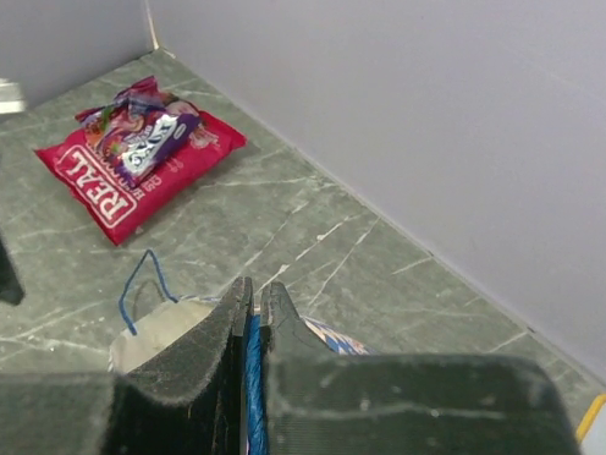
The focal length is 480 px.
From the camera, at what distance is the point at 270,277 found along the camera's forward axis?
631mm

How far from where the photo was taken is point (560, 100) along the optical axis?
0.440m

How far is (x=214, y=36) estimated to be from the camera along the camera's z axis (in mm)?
770

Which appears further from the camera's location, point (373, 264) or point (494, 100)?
point (373, 264)

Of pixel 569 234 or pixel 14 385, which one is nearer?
pixel 14 385

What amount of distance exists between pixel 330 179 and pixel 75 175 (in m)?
0.368

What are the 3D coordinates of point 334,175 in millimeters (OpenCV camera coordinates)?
(47, -79, 741)

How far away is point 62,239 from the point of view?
0.634 m

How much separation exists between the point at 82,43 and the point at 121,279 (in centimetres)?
45.7

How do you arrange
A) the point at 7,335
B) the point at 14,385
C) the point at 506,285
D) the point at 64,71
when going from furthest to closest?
the point at 64,71 → the point at 506,285 → the point at 7,335 → the point at 14,385

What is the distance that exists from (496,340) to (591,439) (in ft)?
0.637

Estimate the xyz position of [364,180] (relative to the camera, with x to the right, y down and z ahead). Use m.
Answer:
(0.088, -0.068, 0.699)

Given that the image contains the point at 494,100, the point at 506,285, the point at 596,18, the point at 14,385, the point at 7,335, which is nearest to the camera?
the point at 14,385

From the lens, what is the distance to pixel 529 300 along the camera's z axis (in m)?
0.604

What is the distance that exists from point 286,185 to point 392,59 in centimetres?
25.0

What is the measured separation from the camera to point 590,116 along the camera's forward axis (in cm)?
42.8

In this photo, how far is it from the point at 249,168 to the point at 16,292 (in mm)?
421

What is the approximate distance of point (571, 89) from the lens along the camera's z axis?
42.7 cm

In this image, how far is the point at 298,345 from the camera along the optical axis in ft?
0.309

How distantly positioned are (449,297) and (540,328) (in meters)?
0.116

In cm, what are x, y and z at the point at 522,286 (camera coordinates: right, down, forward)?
(26.9, 7.3, 60.0)

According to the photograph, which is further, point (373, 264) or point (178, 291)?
point (373, 264)

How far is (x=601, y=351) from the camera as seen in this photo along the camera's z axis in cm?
57.0
